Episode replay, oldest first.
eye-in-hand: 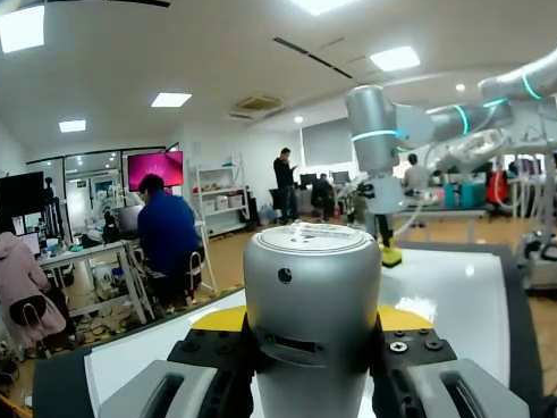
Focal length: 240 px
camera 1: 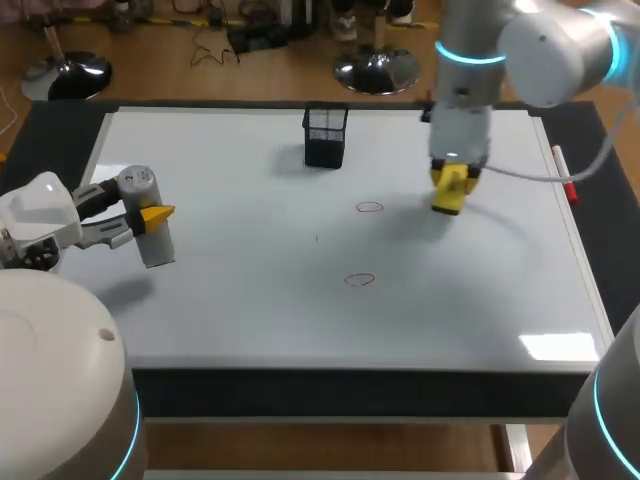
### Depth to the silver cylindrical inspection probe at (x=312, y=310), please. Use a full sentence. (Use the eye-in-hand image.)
Looking through the camera, the silver cylindrical inspection probe at (x=312, y=310) is about 0.07 m away.

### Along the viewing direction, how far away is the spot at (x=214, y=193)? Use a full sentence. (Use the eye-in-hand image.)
The z-distance from the camera to the spot at (x=214, y=193) is 5.03 m.

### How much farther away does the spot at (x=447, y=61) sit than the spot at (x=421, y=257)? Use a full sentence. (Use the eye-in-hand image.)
Along the optical axis, the spot at (x=447, y=61) is offset behind the spot at (x=421, y=257) by 1.78 m.

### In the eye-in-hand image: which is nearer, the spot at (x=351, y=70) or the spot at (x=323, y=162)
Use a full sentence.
Of the spot at (x=351, y=70) and the spot at (x=323, y=162), the camera is closer to the spot at (x=351, y=70).

